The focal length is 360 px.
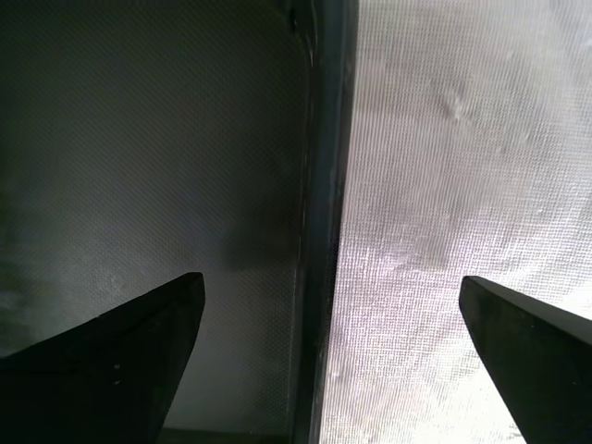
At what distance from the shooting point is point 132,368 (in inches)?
2.76

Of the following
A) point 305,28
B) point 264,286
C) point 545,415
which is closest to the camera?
point 545,415

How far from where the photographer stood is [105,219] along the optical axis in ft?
0.382

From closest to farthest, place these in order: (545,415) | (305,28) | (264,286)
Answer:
(545,415) → (305,28) → (264,286)

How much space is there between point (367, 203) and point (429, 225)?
0.068 feet

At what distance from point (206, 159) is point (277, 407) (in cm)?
9.4

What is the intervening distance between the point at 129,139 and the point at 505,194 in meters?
0.116

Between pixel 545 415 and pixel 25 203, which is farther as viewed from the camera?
pixel 25 203

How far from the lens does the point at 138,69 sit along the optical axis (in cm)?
10.3

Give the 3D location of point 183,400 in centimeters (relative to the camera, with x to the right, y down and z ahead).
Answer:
(-4.5, 6.7, 13.6)

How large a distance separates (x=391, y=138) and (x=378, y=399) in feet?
0.310

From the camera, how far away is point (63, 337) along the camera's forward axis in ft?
0.215

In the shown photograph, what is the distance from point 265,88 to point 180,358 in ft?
0.251

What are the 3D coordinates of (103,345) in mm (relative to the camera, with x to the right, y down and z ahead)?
(-35, 21, 62)

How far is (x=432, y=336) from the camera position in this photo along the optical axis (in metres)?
0.125

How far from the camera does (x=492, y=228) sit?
0.371 ft

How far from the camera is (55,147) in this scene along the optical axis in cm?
11.0

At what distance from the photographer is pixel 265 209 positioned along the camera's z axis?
0.113m

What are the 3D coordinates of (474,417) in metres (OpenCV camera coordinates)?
(0.064, 0.072, 0.134)

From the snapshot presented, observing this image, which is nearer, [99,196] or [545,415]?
[545,415]

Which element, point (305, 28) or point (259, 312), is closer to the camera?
point (305, 28)

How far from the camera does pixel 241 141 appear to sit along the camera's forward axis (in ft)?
0.352

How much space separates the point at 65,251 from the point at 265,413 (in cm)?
9.2
